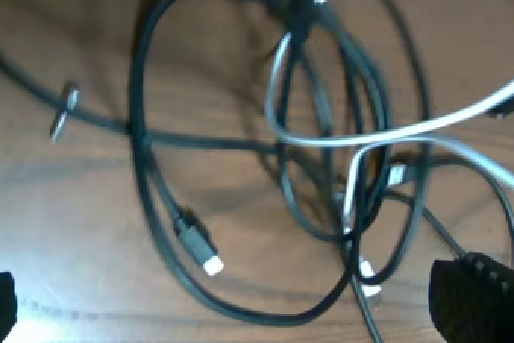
In this image, the pin at (72, 90) sits on the gripper's left.
Horizontally, the plug at (190, 229) is offset from the gripper to the left.
